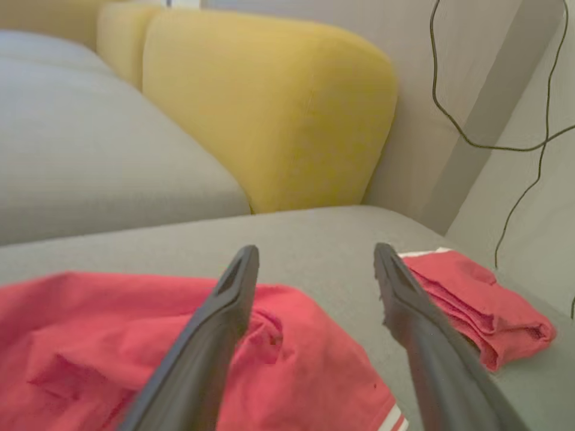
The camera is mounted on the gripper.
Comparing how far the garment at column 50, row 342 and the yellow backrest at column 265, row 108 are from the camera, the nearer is the garment.
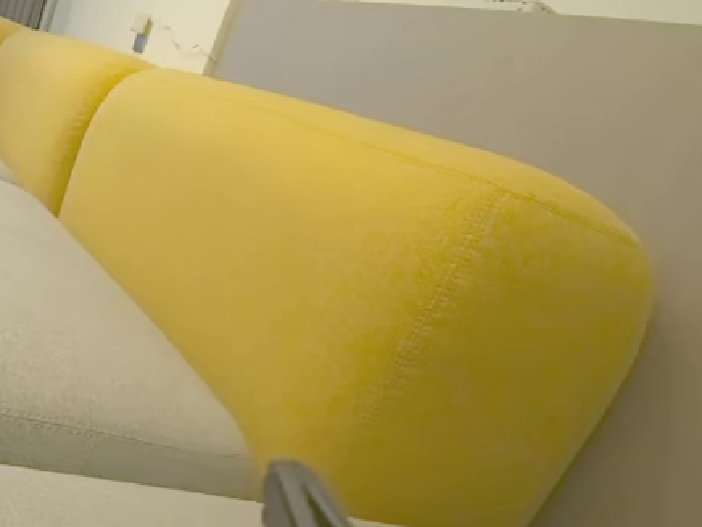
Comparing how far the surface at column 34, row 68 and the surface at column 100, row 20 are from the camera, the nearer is the surface at column 34, row 68.
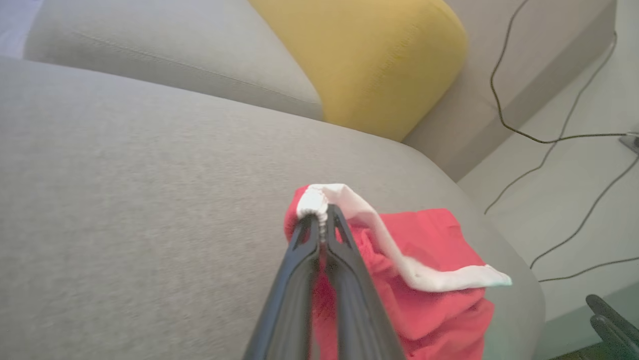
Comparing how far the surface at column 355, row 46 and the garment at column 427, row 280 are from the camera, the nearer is the garment at column 427, row 280.
